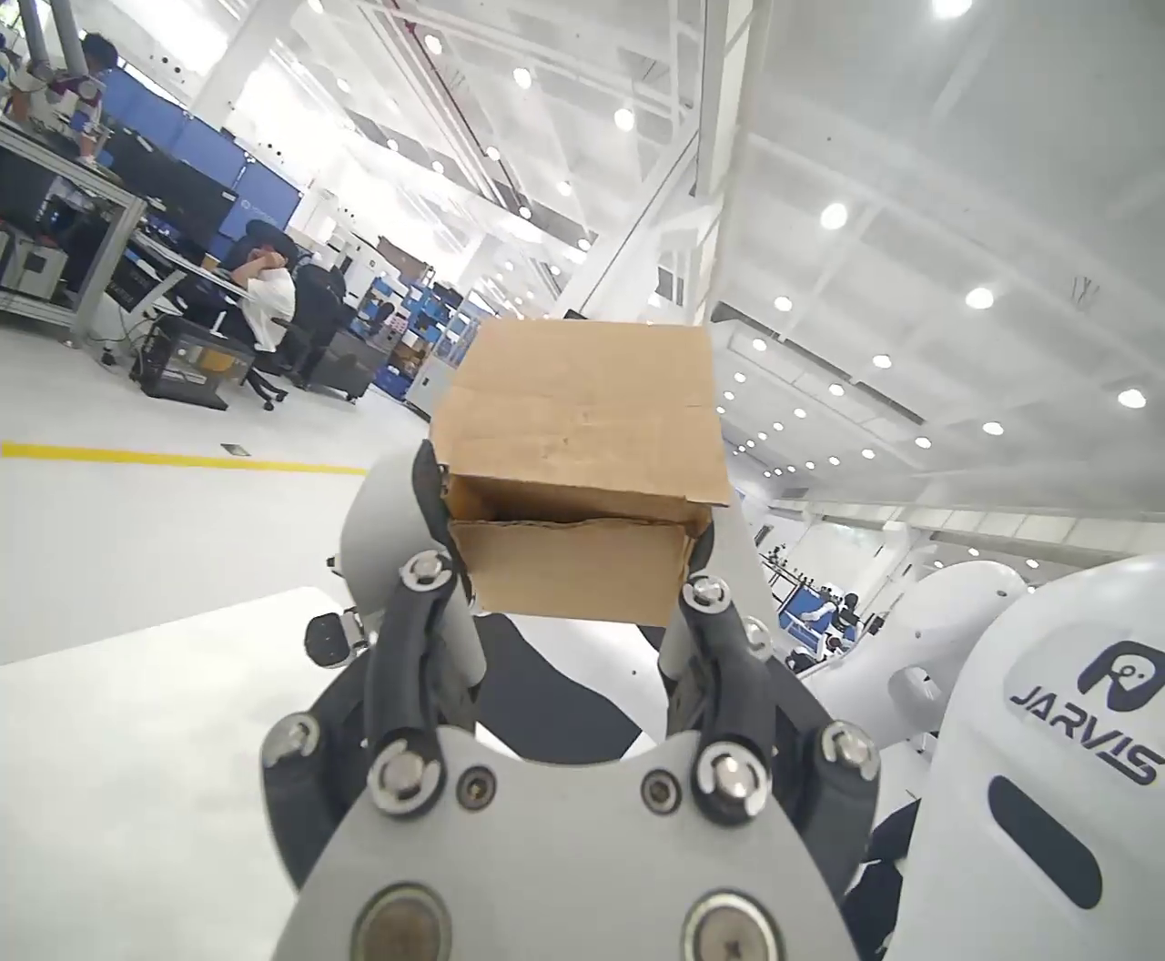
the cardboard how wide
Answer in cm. 7.1
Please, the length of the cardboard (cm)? 10.0
